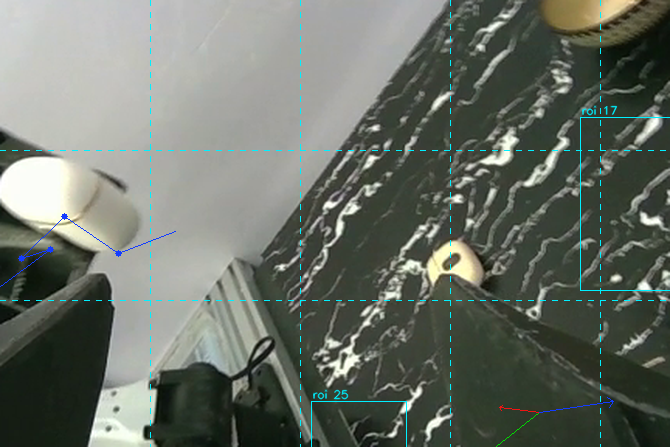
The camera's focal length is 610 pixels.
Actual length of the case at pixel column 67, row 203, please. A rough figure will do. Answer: 2 inches
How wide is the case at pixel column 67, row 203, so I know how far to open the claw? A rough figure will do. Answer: 1 inch
